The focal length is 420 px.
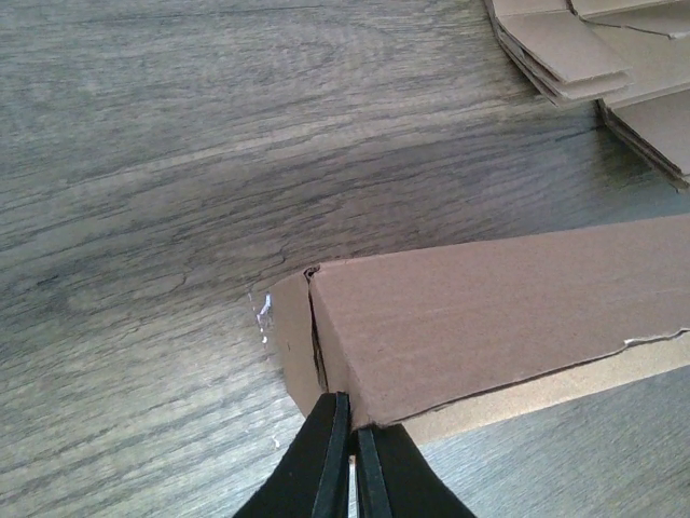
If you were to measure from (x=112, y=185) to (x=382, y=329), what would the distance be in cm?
14.8

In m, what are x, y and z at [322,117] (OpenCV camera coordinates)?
(-0.013, -0.073, 0.212)

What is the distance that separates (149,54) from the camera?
0.191 meters

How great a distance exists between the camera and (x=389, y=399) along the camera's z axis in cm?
8.0

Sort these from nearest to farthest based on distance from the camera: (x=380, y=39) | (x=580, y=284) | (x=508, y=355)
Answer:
(x=508, y=355) → (x=580, y=284) → (x=380, y=39)

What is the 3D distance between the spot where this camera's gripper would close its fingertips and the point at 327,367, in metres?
0.016

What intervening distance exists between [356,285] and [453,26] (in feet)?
0.648

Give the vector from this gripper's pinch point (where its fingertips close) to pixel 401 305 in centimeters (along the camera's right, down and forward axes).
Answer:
(1.2, -2.4, 0.9)

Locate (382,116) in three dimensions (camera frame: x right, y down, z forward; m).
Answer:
(0.017, -0.077, 0.221)

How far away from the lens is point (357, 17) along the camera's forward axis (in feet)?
0.728

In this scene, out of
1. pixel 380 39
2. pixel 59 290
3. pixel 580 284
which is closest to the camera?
pixel 580 284

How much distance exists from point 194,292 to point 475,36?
0.687 ft

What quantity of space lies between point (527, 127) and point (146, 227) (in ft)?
0.698

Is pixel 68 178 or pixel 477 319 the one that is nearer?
pixel 477 319

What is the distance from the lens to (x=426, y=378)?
0.277 feet

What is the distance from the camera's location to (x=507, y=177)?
0.239m

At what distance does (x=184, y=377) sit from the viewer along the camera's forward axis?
18.3 centimetres

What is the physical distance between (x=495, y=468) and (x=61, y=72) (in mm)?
280

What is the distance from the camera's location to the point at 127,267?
18.1cm

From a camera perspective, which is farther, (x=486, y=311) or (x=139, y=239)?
(x=139, y=239)

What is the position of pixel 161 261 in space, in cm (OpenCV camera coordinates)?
(-8.3, 0.0, 18.5)

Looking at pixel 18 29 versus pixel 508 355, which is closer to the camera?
pixel 508 355

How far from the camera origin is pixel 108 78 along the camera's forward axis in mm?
185

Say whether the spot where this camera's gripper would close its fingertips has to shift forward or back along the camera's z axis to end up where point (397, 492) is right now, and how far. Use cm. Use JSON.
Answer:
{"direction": "back", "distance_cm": 4.1}

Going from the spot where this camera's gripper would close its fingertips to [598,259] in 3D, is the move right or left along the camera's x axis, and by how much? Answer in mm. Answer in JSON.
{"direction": "right", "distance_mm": 73}

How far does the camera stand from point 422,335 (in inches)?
3.74

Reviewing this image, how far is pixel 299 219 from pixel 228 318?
5.7cm
